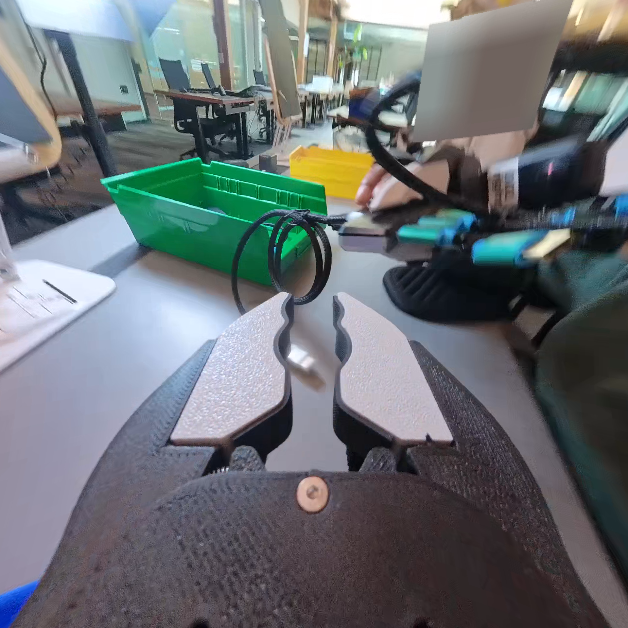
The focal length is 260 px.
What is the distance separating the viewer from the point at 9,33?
3.185m

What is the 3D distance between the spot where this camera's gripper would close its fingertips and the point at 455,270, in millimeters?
331

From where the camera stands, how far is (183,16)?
167.23 inches

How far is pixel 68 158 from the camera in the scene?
151.6 centimetres

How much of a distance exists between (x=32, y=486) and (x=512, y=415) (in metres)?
0.423

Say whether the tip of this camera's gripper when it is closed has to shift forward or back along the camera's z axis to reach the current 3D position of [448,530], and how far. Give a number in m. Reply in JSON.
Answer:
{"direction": "back", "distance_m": 0.099}

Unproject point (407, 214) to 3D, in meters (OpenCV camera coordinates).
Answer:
(0.067, -0.071, 0.190)

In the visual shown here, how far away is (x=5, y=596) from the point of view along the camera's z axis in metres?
0.091

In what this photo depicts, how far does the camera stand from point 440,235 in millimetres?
158

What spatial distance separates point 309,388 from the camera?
0.278 meters

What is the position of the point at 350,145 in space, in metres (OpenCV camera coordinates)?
(0.179, -0.828, 1.296)

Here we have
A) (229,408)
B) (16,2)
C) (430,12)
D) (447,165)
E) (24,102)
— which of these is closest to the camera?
(229,408)

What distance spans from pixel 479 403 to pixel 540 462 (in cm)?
25.6

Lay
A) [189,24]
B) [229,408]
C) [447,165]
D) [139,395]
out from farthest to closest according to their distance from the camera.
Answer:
[189,24] → [139,395] → [447,165] → [229,408]

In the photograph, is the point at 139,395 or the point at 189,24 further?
the point at 189,24

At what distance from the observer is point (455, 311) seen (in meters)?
0.370

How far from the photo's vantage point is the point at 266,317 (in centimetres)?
10.7

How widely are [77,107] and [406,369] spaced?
7.350ft

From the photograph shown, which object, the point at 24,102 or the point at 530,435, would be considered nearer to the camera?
the point at 530,435

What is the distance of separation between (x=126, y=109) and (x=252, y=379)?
7.873 ft

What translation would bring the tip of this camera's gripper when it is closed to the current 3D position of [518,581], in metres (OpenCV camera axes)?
(0.032, 0.050, -0.104)

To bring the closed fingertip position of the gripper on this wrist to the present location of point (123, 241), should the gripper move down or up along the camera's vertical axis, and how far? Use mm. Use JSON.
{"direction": "up", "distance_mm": 120}

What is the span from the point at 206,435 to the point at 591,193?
288 mm

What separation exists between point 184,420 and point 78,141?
2361 mm

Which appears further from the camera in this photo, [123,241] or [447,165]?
[123,241]

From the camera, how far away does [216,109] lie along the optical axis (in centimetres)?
309.9

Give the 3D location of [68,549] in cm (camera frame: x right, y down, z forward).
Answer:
(-4.3, 4.1, 4.6)
